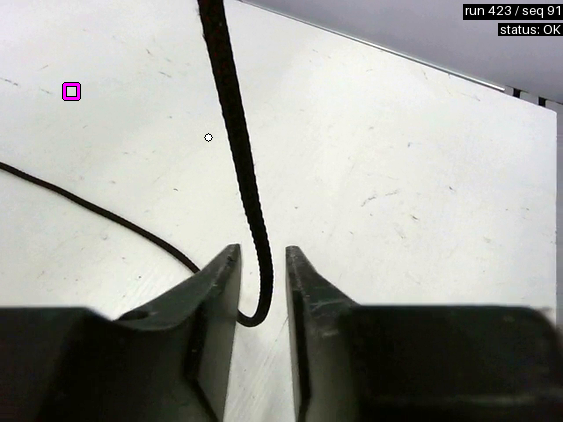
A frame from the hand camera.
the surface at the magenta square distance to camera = 30.9 centimetres
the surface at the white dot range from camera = 29.1 centimetres
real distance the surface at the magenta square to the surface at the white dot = 13.7 centimetres
